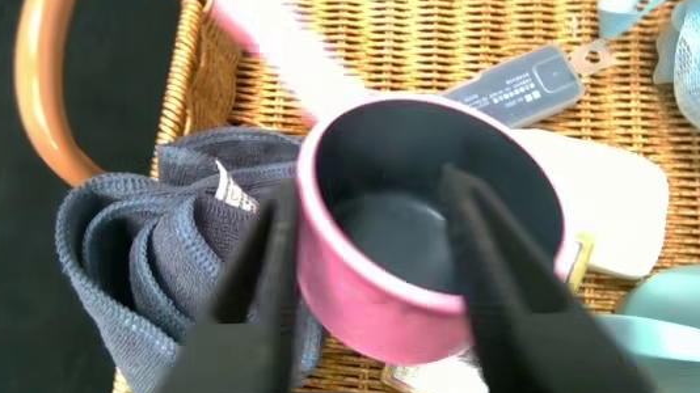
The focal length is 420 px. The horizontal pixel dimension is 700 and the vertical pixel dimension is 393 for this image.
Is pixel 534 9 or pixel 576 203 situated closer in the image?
pixel 576 203

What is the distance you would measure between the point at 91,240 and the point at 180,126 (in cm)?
6.8

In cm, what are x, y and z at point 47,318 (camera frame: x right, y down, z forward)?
(-16.8, 6.8, 22.7)

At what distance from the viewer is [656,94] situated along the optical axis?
24.7 cm

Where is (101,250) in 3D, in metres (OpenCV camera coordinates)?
(-0.079, 0.017, 0.131)

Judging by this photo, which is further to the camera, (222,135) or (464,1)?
(464,1)

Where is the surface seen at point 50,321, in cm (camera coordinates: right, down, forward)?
(-16.6, 7.0, 22.7)

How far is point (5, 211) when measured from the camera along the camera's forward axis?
24.2cm

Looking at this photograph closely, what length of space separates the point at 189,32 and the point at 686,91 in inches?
9.41

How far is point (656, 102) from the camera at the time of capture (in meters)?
0.246

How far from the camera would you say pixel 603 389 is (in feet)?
0.214

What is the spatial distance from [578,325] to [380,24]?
8.78 inches

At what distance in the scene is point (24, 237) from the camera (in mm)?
238

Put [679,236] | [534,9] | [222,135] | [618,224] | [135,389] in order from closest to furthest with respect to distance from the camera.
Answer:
[135,389], [222,135], [618,224], [679,236], [534,9]

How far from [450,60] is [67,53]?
24.2 cm

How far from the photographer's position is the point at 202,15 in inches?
7.65

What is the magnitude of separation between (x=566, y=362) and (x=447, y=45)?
219mm

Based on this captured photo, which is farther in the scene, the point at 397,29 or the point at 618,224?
the point at 397,29

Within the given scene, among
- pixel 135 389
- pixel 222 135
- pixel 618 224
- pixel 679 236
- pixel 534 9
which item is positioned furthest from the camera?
pixel 534 9

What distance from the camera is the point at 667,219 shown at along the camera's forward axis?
0.232 metres

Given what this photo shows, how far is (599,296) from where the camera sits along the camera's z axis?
0.216m

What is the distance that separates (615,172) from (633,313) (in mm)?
68

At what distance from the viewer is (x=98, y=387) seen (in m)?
0.218
